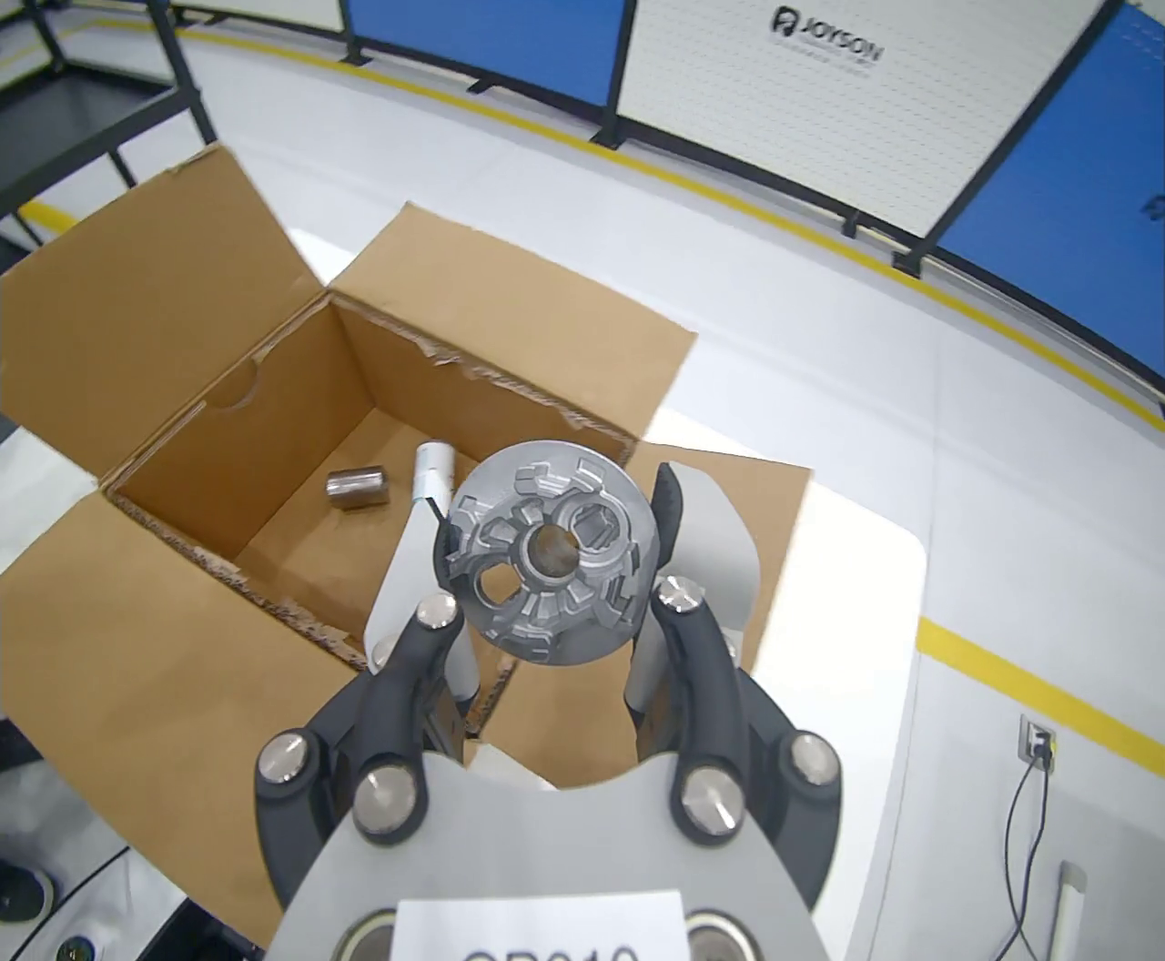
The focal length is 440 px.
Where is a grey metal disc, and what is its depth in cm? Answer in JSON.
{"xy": [546, 583], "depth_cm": 10.6}
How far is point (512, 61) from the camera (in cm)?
194.5
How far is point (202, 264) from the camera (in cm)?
29.6
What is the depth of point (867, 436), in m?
1.431
